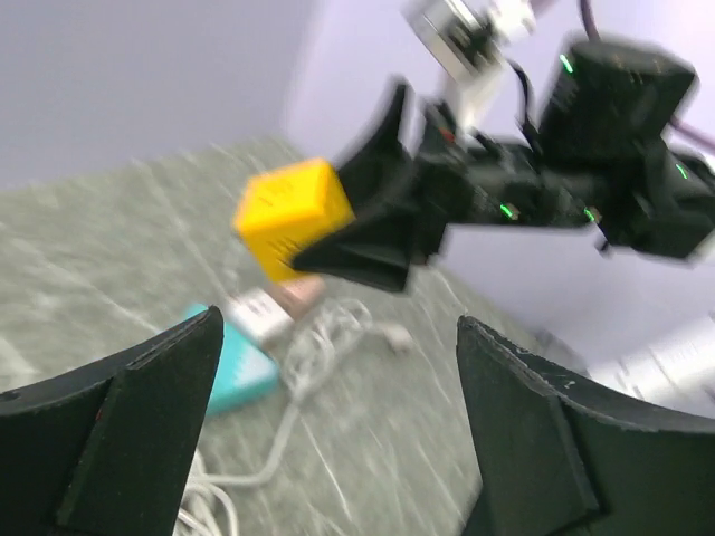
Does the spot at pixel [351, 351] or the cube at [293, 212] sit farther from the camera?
spot at pixel [351, 351]

